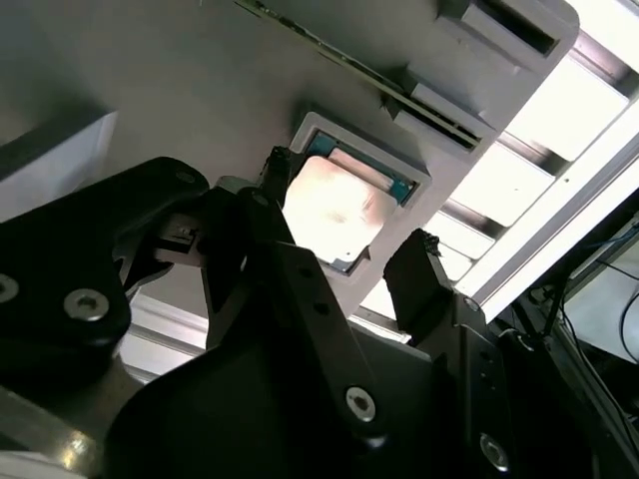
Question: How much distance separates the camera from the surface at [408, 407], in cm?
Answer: 7.4 centimetres

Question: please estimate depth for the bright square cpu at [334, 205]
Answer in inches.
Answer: 6.5 inches

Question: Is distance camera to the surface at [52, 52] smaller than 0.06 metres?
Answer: no

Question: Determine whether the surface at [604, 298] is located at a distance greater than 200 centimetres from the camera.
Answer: no

